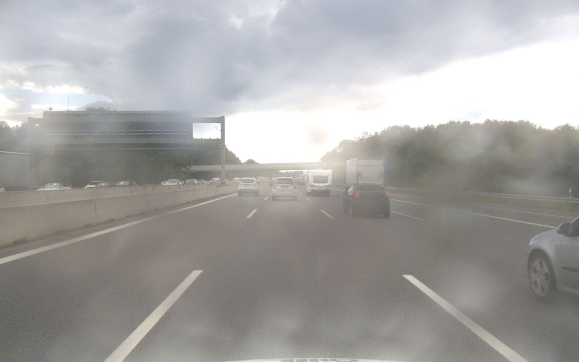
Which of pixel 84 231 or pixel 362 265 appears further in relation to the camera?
pixel 84 231

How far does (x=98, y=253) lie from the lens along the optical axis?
9995 mm

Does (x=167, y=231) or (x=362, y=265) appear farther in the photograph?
(x=167, y=231)

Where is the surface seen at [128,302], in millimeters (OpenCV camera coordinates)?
(-2068, 1470, 6056)

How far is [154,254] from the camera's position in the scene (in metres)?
9.91

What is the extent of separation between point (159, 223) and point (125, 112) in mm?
57567

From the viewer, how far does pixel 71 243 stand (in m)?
11.4

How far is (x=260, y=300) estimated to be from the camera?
20.4 ft

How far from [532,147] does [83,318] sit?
2071 inches

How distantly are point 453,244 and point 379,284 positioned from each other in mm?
5406

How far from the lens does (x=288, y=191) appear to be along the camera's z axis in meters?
35.0

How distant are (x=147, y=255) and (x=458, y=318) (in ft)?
21.2

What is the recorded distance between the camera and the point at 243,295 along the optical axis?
21.4 ft

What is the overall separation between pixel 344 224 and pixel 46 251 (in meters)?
10.2

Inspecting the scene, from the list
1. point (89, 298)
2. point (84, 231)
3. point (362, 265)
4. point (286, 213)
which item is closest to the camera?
point (89, 298)

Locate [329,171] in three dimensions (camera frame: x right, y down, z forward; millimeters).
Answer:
(3439, -609, 47318)

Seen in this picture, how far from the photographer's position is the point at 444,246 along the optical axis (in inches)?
457

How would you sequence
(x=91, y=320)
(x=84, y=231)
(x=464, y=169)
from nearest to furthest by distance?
(x=91, y=320), (x=84, y=231), (x=464, y=169)

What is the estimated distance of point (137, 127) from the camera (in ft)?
229

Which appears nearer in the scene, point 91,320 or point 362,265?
point 91,320

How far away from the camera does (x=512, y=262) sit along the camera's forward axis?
9.26 metres

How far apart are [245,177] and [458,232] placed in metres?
30.3

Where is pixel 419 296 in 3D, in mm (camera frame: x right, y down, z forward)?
(1687, 1522, 6570)
